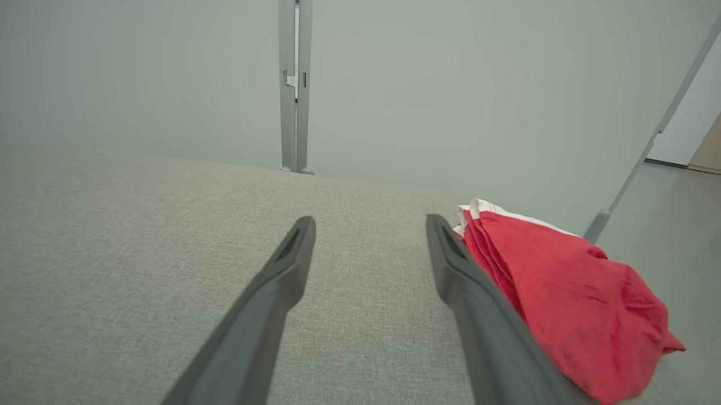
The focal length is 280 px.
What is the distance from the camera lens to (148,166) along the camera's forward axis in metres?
0.44

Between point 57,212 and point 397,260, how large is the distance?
15.53 inches

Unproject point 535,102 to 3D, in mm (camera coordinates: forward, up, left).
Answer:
(710, 256, -458)

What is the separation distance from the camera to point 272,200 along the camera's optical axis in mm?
384

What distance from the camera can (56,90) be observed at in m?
0.74

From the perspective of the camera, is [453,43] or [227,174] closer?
[227,174]

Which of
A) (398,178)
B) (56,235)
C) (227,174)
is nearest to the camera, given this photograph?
(56,235)

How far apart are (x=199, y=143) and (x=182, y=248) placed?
2.085ft

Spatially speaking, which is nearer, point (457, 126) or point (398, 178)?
point (457, 126)

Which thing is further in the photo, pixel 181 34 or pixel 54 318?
pixel 181 34

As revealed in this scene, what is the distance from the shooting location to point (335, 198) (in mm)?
415

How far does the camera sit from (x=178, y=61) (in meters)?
0.70

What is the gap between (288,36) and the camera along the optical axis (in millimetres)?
663

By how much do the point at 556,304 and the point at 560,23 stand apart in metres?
0.72

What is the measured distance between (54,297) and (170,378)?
0.14 metres

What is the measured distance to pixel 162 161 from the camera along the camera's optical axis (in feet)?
1.54

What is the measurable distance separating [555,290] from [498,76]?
0.64 m

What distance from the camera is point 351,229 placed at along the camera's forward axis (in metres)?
0.35

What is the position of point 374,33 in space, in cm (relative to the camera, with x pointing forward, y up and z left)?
(65.8, 40.1, -3.8)

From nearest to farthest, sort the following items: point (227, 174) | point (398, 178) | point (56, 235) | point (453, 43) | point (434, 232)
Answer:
point (434, 232) → point (56, 235) → point (227, 174) → point (453, 43) → point (398, 178)

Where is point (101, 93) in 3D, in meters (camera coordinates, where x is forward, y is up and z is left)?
(0.744, 0.301, 0.716)

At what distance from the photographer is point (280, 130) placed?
30.62 inches

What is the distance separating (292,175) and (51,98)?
862 mm
